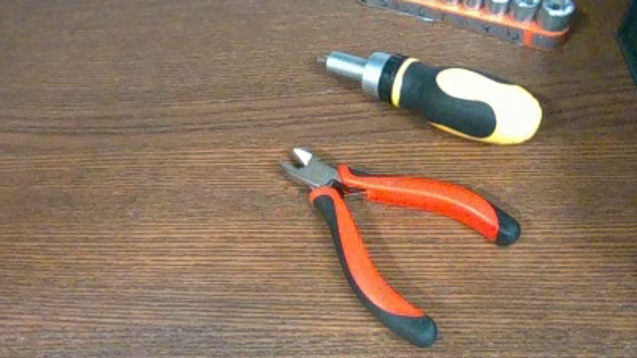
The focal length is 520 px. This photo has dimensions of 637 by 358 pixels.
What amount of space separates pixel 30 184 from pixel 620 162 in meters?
0.289

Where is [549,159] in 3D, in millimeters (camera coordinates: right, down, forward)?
(107, -9, 241)

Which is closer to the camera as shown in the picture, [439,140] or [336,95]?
[439,140]

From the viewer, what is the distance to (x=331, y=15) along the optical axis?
0.320 metres

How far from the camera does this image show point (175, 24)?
1.090 feet

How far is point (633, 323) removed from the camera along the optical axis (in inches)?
7.57

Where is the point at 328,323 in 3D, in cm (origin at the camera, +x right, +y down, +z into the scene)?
(0.4, 5.9, 20.5)

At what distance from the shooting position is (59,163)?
0.272m

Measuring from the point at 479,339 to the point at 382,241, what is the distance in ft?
0.187

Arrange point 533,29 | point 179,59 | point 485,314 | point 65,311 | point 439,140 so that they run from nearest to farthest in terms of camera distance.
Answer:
point 485,314 < point 65,311 < point 439,140 < point 533,29 < point 179,59

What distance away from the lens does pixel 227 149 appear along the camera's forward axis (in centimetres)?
26.6

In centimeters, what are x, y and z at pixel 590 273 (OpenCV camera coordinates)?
(11.0, 3.8, 20.6)

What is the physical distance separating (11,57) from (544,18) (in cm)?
31.9

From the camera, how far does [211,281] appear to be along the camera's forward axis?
0.730ft

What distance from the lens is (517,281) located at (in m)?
0.207

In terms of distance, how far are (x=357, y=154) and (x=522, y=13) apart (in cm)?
11.8

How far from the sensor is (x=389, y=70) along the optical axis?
0.832 ft

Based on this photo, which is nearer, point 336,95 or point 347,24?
point 336,95

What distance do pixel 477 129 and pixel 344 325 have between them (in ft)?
0.347

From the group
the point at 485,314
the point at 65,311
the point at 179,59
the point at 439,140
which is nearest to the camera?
the point at 485,314

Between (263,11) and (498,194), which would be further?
(263,11)

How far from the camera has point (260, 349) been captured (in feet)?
0.662

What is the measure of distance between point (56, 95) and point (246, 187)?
0.142m
